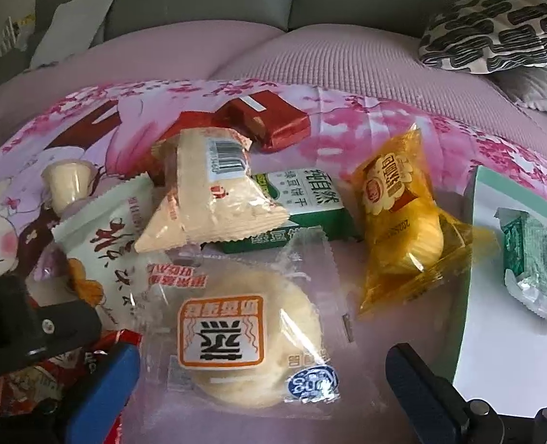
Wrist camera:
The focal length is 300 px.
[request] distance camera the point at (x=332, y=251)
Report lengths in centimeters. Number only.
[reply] 16.8
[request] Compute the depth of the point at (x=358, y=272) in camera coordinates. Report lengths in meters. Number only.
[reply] 0.158
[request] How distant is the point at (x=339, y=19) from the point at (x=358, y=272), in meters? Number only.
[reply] 0.865
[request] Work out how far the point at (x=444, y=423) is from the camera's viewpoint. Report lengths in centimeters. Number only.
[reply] 5.7
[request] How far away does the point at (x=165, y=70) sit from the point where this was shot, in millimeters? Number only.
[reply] 476
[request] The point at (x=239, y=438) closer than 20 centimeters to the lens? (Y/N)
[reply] Y
